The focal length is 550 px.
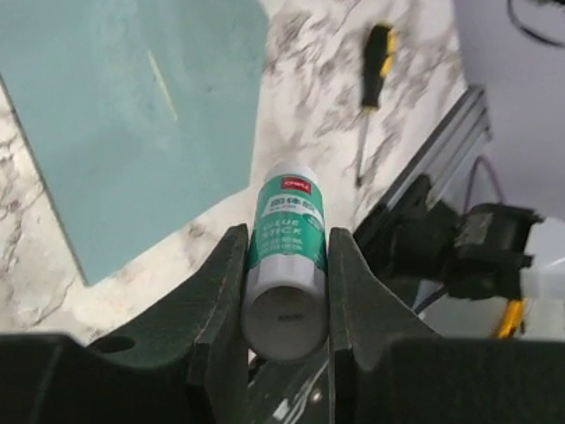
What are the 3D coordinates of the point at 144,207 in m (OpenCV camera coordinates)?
(-0.082, -0.003, 0.334)

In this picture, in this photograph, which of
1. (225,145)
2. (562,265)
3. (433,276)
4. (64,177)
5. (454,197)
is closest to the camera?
(64,177)

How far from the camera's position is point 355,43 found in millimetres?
499

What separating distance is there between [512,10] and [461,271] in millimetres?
362

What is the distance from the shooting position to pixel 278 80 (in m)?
0.420

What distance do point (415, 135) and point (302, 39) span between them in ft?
0.762

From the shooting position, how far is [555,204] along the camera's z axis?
0.797 meters

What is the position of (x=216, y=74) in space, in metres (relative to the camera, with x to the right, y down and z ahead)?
(-0.042, -0.089, 0.352)

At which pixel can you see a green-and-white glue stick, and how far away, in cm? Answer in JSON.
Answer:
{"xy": [286, 262], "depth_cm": 11.2}

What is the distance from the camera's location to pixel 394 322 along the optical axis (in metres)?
0.083

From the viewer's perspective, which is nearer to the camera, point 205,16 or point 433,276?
point 205,16

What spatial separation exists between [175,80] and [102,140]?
0.062m

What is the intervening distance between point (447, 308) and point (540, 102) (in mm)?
307

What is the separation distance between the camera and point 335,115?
48.7 centimetres

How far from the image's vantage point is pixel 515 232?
0.495 meters

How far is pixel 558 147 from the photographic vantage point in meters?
0.738

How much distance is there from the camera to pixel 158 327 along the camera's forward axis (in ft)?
0.275

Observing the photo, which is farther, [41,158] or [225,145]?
[225,145]
